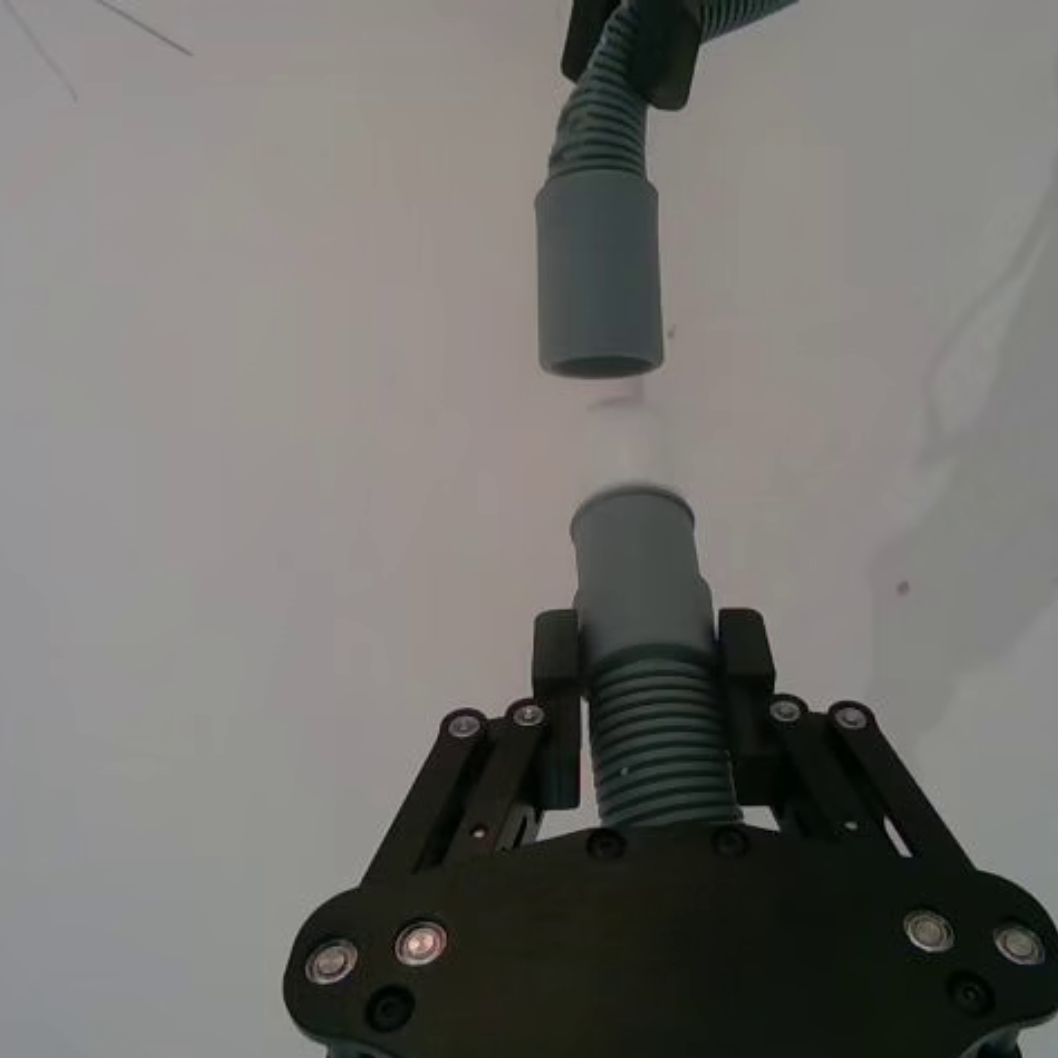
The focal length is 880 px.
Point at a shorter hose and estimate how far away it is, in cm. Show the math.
Pixel: (657, 726)
Opposite edges: (583, 668), (714, 651)
Span in the image = sqrt((714 - 583)^2 + (668 - 651)^2) = 132 px
Actual span: about 2.4 cm
Depth = focal length * actual span / span in the image = 880 * 2.4 / 132 = 16.0 cm
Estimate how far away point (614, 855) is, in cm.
12.5
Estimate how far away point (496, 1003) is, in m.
0.103
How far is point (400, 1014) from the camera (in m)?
0.104
